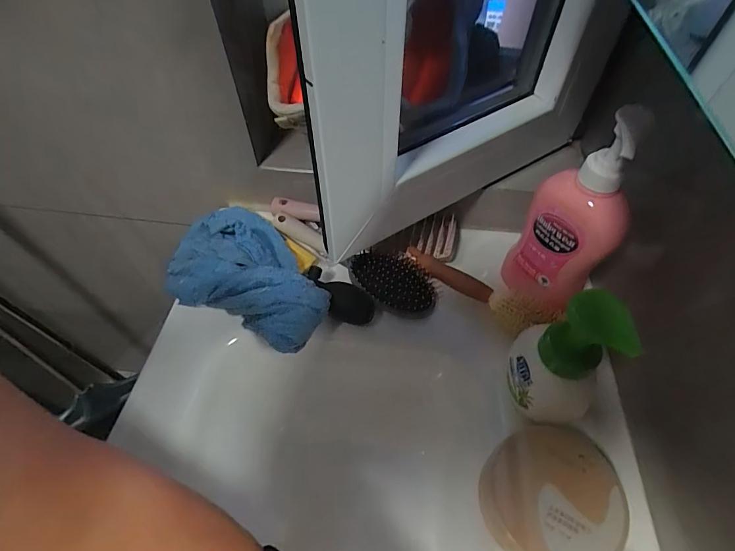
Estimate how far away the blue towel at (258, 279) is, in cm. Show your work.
Opposite edges: (179, 242), (327, 313)
True size ≈ 19.5 cm
Apparent size = √((327 − 179)² + (313 − 242)²) = 164 px
Focal length ≈ 400 px
Distance = focal length × true size ÷ apparent size = 400 × 19.5 ÷ 164 = 47.6 cm
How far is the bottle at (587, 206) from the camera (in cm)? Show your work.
Opposite edges: (635, 104), (535, 304)
True size ≈ 21.6 cm
Apparent size = √((635 − 535)² + (304 − 104)²) = 224 px
Distance = focal length × true size ÷ apparent size = 400 × 21.6 ÷ 224 = 38.6 cm
